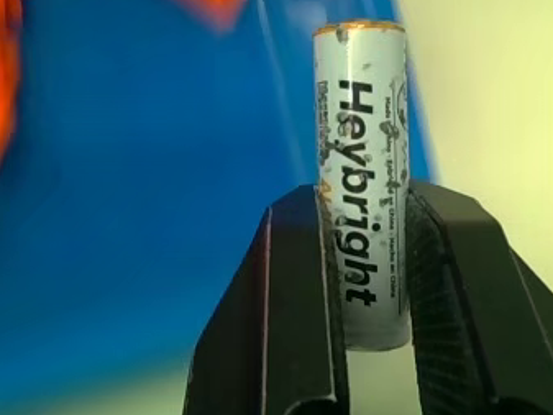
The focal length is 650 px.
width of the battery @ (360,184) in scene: 1.2 cm
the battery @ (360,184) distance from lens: 8.7 cm
